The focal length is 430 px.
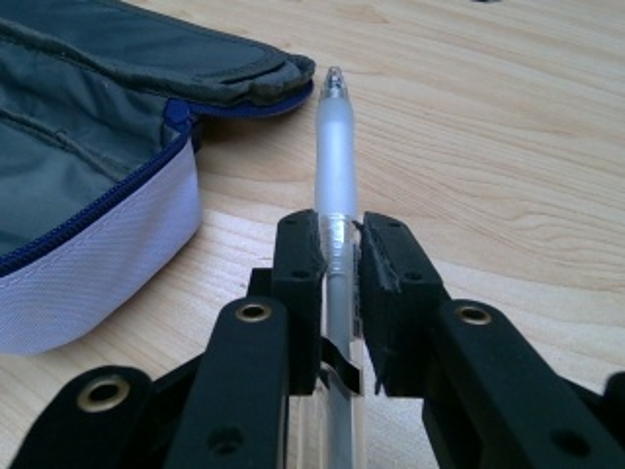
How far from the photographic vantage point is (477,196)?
0.208m

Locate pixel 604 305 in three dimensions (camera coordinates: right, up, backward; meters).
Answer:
(0.120, -0.029, -0.176)

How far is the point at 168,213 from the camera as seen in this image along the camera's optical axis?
6.36 inches

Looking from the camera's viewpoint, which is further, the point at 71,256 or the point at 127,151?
the point at 127,151

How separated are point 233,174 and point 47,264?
104mm

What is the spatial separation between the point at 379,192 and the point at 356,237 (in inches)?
4.12

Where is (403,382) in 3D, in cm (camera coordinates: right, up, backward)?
(1.7, -2.8, -7.9)

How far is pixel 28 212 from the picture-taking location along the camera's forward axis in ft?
0.580

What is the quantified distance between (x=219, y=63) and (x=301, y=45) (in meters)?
0.086

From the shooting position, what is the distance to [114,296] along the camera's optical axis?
145 millimetres

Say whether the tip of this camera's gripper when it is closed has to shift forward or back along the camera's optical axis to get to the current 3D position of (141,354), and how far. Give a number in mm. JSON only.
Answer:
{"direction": "forward", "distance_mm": 42}

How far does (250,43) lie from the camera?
0.245 meters

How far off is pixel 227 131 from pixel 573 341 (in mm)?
186

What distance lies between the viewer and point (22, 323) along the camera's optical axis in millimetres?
123

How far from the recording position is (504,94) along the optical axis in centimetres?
25.8

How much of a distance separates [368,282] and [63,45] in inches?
7.62

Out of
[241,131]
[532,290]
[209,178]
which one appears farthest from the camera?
[241,131]

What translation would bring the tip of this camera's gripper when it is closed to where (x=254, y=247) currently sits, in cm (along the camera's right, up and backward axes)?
(-3.2, 0.1, -7.2)

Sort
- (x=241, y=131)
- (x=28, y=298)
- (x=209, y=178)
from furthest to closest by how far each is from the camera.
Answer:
(x=241, y=131) → (x=209, y=178) → (x=28, y=298)

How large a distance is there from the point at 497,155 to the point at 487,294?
87 millimetres

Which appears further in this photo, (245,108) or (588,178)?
(588,178)

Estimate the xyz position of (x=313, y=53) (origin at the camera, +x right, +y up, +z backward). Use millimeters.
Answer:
(1, 117, -273)

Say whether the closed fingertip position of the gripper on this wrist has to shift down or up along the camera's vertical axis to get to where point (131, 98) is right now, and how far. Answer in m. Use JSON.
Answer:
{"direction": "up", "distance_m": 0.067}

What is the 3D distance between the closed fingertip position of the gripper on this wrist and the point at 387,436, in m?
0.071

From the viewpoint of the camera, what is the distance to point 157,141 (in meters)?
0.191

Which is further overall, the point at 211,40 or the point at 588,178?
the point at 211,40

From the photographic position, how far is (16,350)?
0.130 m
